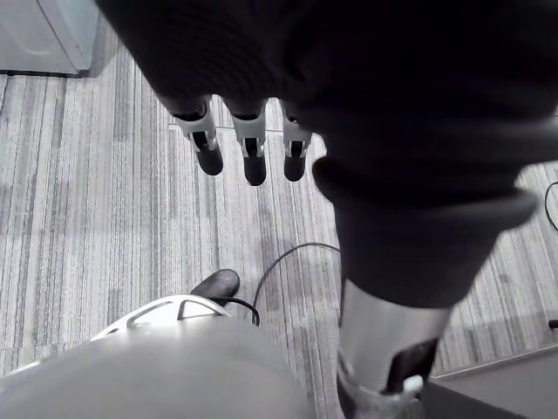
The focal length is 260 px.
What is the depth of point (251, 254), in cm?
63.1
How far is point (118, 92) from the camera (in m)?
0.643
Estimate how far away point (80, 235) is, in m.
0.554
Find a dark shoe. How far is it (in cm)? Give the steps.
Pixel: (223, 283)
Endpoints: (200, 283), (239, 283)
Size in pixels = 239 - 200 = 39 px
Physical size: about 8.5 cm
Depth = focal length * physical size / size in pixels = 260 * 8.5 / 39 = 56.7 cm
